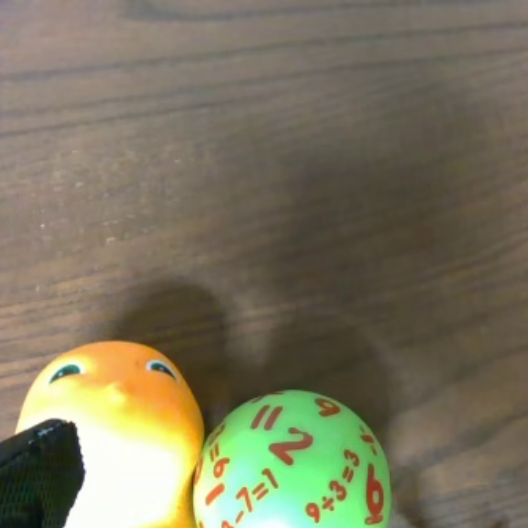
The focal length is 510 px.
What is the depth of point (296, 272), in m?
0.228
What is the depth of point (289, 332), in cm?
22.1
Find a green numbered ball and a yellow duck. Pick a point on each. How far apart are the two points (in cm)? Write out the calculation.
Green numbered ball: pixel (294, 470), depth ≈ 14.7 cm
Yellow duck: pixel (112, 387), depth ≈ 15.6 cm
Difference in the image plane ≈ 6.1 cm
Depth difference = 15.6 - 14.7 = 0.9 cm
Distance = √(difference in the image plane² + depth difference²) = √(6.1² + 0.9²) = 6.2 cm
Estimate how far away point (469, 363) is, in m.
0.217
